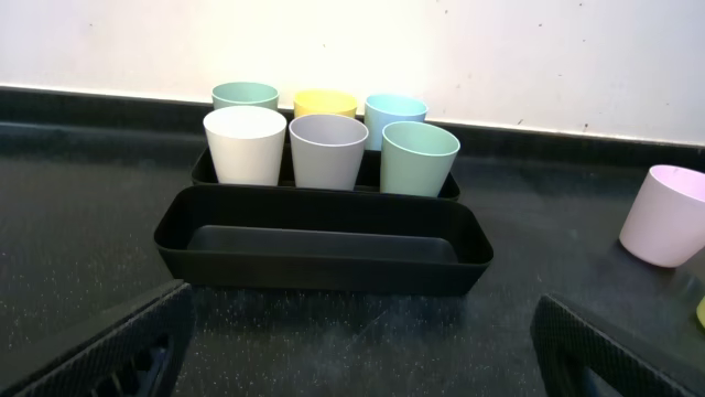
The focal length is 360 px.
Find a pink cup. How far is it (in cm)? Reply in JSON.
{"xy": [666, 216], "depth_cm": 35.8}
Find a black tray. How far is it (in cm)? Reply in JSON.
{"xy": [322, 239], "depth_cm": 34.7}
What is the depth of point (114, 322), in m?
0.07
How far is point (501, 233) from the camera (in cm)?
39.2
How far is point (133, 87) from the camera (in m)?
0.46
